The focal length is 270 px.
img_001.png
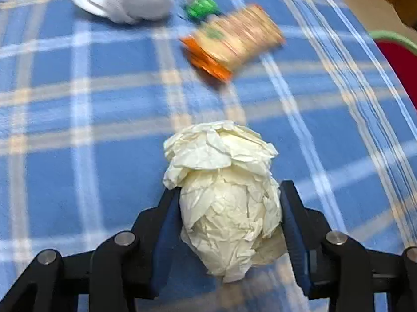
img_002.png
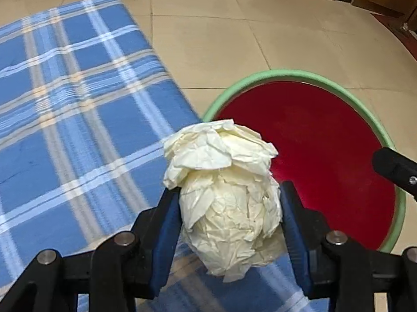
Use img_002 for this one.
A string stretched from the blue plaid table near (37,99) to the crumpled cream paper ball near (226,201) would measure 21 cm.
